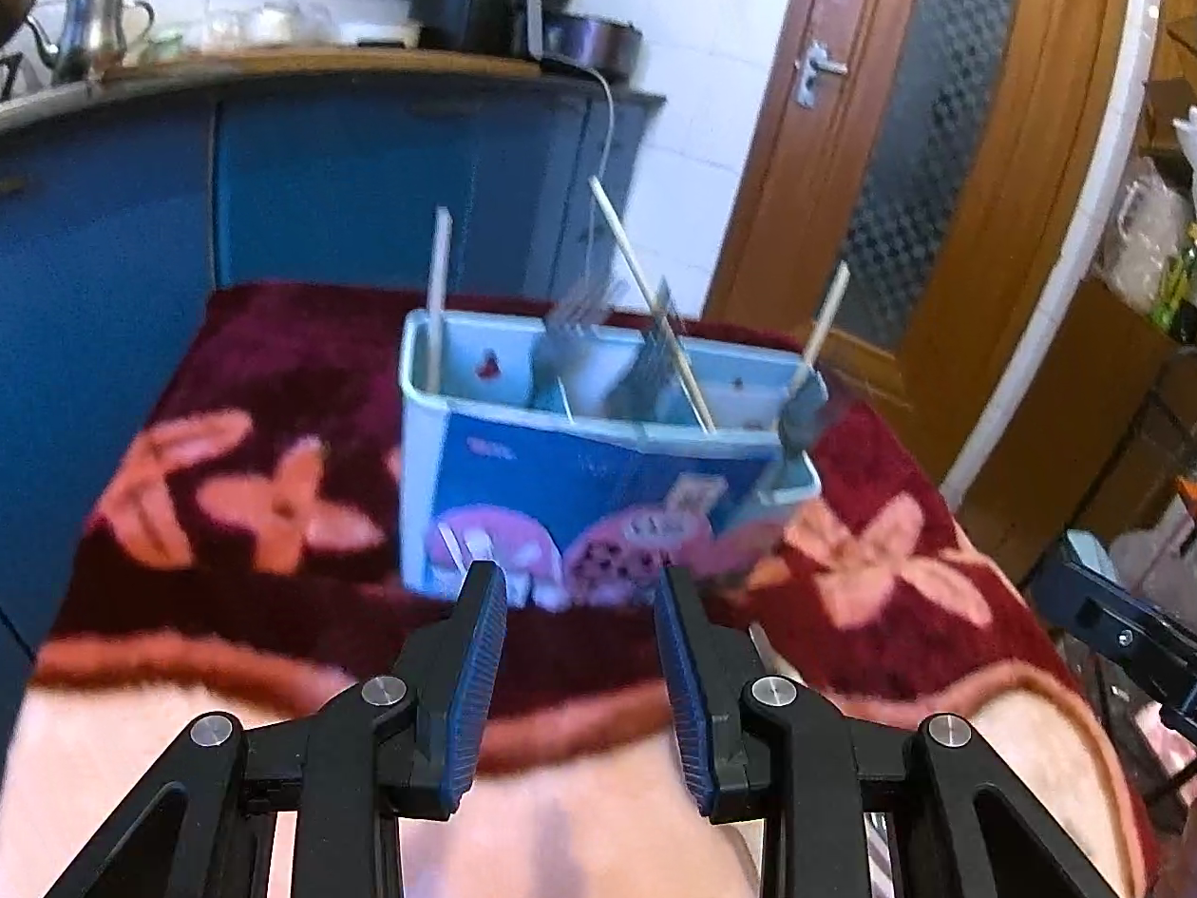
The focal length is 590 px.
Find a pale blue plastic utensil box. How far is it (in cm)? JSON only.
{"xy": [575, 499], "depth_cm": 21.2}
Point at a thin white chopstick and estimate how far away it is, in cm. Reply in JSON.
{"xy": [606, 207], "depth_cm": 24.6}
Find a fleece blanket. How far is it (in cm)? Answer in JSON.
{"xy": [237, 559], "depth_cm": 25.5}
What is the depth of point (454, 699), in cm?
7.6
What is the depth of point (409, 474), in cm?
21.4
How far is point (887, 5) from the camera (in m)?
0.997
